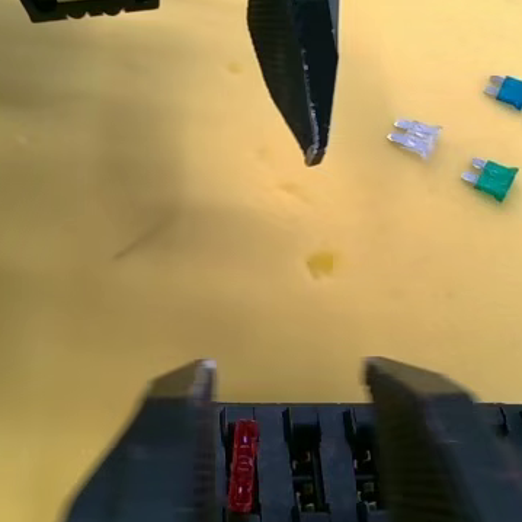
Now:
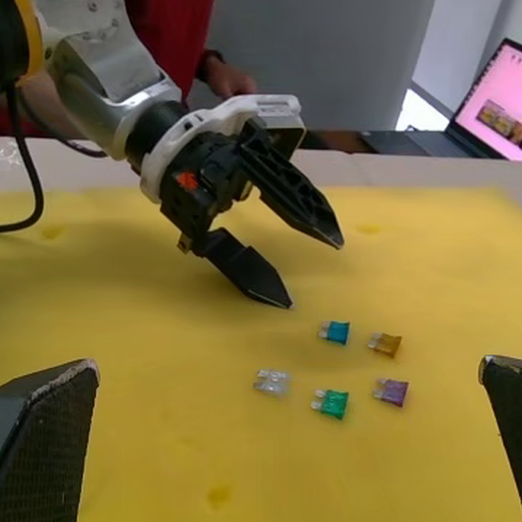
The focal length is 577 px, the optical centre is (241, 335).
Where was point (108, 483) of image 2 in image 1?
[178, 217]
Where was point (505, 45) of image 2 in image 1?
out of view
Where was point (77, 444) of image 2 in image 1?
on the gripper
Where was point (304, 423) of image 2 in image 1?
[450, 197]
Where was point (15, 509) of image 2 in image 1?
on the gripper
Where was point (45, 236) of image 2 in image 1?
out of view
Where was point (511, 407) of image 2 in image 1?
on the gripper
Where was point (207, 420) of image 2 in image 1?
[320, 166]
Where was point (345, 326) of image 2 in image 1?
out of view
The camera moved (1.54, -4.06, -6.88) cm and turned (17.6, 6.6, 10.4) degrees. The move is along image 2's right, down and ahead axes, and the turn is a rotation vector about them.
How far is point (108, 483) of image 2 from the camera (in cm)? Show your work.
Match in image 1: (178, 217)
Lens distortion: small
Corrected for the turn = (178, 217) rotated by (-17.6, -6.6, -10.4) degrees = (106, 414)
Parallax in y = 414 − 483 = -69 px
Pixels from centre = 414 − 335 = 79 px
Depth = (focal length × move down − pixels from centre × move ahead) / parallax = (577 × (-4.06) − 79 × (-6.88)) / (-69) = (-2342.62 − (-543.52)) / (-69) = -1799.1 / (-69) = 26.1 cm
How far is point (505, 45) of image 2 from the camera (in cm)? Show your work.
Match in image 1: out of view, so can't triangulate
Depth by eye ≈ 127.4 cm
